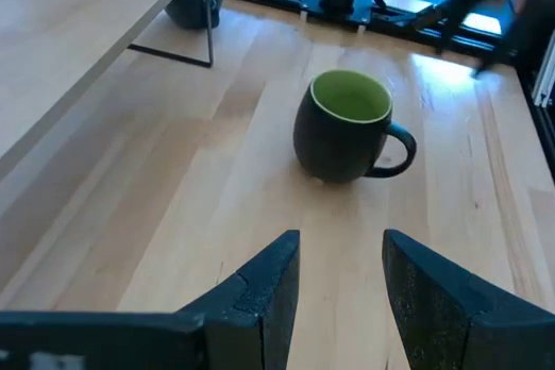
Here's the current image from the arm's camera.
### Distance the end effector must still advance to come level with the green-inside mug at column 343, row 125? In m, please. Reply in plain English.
Counting only the direction the gripper points, the green-inside mug at column 343, row 125 is ahead of the jaw tips by 0.22 m.

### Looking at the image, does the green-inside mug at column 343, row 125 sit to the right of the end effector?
Yes.

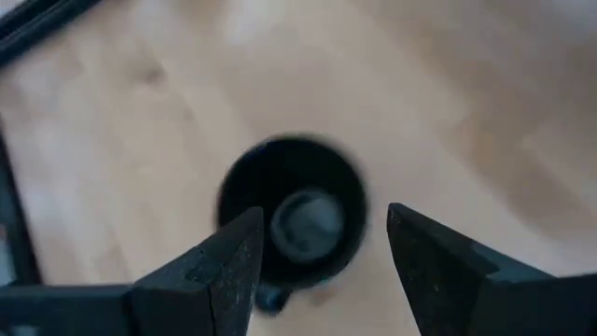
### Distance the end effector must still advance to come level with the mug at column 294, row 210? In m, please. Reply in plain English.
Counting only the direction the gripper points, the mug at column 294, row 210 is ahead of the jaw tips by 0.17 m.

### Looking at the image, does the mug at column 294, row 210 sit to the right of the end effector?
No.

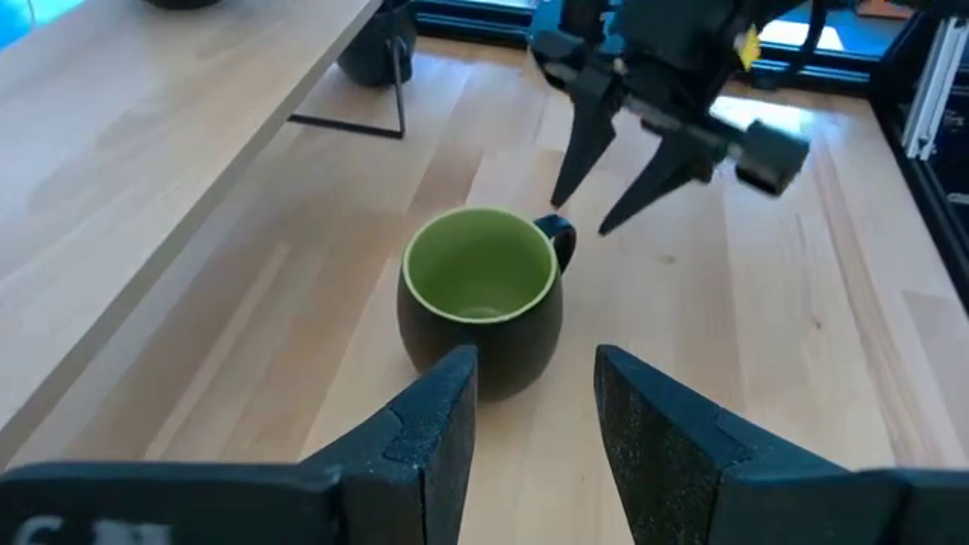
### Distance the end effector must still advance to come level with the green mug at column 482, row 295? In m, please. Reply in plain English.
Counting only the direction the gripper points, the green mug at column 482, row 295 is ahead of the jaw tips by 0.21 m.

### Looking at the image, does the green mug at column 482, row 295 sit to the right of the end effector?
No.

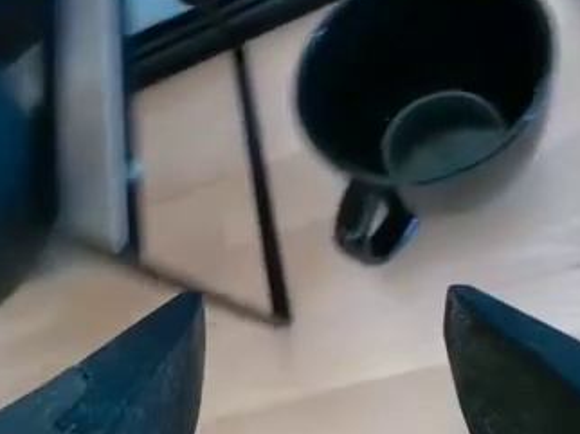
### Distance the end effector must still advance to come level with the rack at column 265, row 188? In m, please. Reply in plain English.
Counting only the direction the gripper points, the rack at column 265, row 188 is ahead of the jaw tips by 0.25 m.

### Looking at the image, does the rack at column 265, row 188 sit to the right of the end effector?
No.

